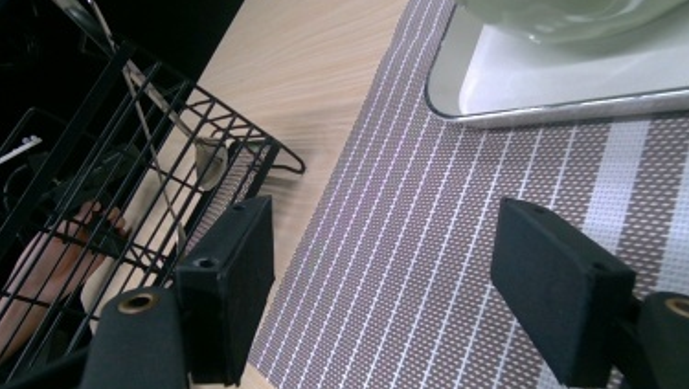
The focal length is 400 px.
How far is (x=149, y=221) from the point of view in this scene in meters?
0.513

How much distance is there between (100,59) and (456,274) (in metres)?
1.229

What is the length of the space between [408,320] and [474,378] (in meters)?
0.036

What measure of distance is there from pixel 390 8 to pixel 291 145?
12.9 cm

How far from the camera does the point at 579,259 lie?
6.8 cm

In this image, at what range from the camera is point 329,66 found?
0.331 m

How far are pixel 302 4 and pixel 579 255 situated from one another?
46.9 cm

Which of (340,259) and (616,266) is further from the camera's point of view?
(340,259)

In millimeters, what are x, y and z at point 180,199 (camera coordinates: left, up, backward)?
(186, -5, -455)

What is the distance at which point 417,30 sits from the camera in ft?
0.847

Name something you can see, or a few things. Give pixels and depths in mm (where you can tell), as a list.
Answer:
- wire basket (112,158)
- bowl (583,2): 120 mm
- mat (388,277): 181 mm

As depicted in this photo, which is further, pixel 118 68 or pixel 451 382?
pixel 118 68

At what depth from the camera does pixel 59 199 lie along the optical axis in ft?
1.492

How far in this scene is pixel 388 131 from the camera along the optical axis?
232 millimetres

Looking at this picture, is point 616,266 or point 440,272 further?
point 440,272

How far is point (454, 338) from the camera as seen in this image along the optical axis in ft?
0.478

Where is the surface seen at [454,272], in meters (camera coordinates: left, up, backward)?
(-0.044, -0.031, -0.158)

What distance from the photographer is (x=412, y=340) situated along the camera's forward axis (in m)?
0.158
